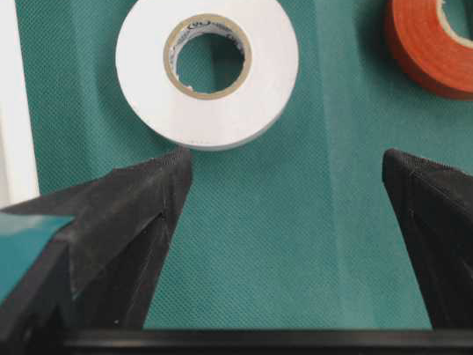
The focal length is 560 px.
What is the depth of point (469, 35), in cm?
25.6
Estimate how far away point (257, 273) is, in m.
0.240
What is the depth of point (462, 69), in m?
0.235
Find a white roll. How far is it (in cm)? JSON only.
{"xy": [196, 3], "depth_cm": 23.5}
